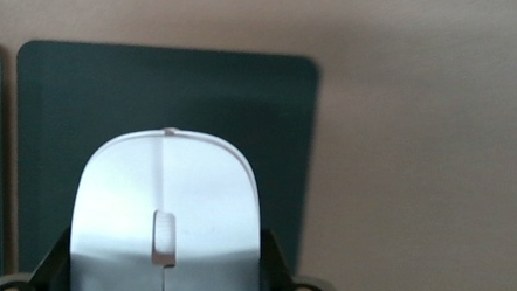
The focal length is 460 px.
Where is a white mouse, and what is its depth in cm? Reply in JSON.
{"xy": [165, 227], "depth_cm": 12.9}
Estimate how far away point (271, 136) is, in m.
0.257
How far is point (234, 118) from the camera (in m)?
0.254
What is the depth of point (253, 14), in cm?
24.6
